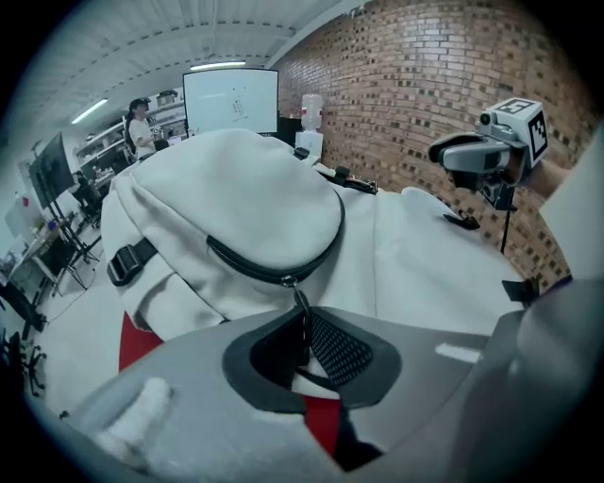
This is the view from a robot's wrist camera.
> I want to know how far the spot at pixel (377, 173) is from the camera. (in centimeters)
About 120.7 centimeters.
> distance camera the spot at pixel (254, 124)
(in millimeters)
About 1540 millimeters.
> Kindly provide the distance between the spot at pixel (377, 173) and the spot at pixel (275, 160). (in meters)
About 1.345 meters.
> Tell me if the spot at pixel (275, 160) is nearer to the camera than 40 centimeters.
Yes.
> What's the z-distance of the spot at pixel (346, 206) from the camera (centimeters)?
About 25.2 centimeters.
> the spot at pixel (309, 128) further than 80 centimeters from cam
Yes.
